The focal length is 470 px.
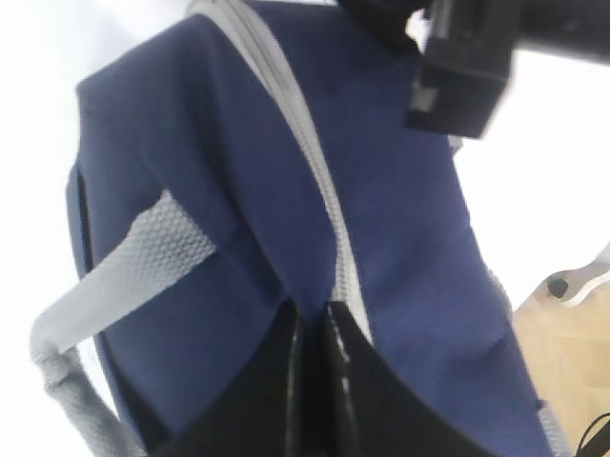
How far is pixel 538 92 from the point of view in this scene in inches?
18.00

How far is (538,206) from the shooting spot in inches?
17.43

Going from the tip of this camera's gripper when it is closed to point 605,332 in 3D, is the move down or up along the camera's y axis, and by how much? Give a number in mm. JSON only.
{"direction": "down", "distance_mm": 324}

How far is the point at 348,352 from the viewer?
0.295ft

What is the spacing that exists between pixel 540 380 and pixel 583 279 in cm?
30.4

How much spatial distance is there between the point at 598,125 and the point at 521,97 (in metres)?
0.096

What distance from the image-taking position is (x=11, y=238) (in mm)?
313

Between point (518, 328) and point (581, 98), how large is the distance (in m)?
0.991

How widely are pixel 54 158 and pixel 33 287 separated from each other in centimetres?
8.8

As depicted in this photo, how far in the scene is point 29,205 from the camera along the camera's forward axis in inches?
12.52

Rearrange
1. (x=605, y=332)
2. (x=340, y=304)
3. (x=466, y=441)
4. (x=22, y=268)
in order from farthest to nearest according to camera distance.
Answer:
1. (x=605, y=332)
2. (x=22, y=268)
3. (x=340, y=304)
4. (x=466, y=441)

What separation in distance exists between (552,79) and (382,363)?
0.469 m

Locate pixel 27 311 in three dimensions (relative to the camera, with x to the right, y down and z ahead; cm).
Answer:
(-18.3, 6.6, 31.1)

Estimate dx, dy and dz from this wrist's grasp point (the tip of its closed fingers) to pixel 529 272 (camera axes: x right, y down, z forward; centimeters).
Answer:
(20.3, 2.4, 31.1)

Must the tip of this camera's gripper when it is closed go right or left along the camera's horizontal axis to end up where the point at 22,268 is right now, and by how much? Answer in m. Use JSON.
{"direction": "left", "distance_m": 0.189}

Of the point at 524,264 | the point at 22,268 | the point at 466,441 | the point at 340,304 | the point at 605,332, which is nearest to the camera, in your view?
the point at 466,441

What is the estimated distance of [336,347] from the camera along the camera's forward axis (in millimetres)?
92

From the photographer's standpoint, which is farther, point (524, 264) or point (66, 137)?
point (524, 264)

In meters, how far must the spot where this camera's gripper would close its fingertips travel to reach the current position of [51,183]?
0.273

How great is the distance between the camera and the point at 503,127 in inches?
17.30

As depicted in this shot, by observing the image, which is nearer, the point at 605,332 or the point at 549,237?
the point at 549,237

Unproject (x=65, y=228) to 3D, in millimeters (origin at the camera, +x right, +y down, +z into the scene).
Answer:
(-164, 11, 323)

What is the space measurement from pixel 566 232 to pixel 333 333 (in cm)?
42.8

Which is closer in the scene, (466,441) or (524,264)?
(466,441)

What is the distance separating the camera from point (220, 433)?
65 mm

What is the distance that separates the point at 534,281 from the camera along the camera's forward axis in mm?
433

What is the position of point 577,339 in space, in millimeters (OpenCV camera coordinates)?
(783, 367, 1364)
